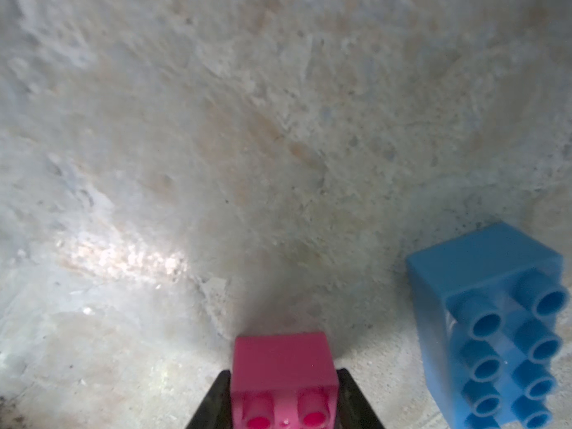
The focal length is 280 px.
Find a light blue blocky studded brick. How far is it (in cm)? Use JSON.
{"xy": [490, 296], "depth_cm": 7.2}
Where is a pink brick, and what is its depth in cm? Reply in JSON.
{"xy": [283, 384], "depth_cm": 8.1}
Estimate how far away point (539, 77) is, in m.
0.074
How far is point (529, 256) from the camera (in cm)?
7.3
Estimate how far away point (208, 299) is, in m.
0.088
